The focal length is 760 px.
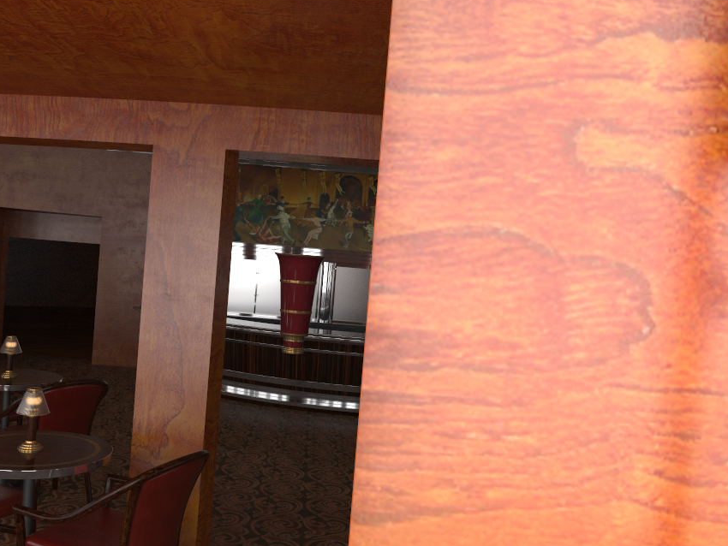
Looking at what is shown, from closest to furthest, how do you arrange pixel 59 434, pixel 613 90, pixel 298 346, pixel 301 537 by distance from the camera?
pixel 613 90, pixel 59 434, pixel 301 537, pixel 298 346

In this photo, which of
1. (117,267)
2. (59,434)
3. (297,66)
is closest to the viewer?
(297,66)

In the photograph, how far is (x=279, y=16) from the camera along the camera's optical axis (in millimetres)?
2128

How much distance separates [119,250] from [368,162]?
9835 millimetres

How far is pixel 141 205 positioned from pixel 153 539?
1031cm

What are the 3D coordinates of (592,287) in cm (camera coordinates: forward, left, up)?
(94, -28, -2)

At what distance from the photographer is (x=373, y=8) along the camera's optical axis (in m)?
2.00

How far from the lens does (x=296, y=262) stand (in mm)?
5637

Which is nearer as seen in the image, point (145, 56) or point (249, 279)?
point (145, 56)

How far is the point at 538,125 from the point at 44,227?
43.2ft

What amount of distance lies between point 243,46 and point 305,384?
26.4 ft

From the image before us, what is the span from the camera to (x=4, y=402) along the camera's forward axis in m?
4.60

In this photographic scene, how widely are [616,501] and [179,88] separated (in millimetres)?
2669

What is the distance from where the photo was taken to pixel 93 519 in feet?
10.1

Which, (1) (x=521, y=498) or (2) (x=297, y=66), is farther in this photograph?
(2) (x=297, y=66)

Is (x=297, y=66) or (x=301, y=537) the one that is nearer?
(x=297, y=66)

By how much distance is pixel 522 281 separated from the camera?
0.94 meters

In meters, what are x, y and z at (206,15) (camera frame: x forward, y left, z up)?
(2.16, 0.45, 0.73)

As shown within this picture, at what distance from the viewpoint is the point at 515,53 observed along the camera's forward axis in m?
0.94

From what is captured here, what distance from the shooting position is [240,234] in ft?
42.2

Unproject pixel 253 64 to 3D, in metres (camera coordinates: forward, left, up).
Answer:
(2.67, 0.39, 0.73)

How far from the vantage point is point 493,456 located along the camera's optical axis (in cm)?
94

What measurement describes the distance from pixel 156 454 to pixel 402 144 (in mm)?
2882
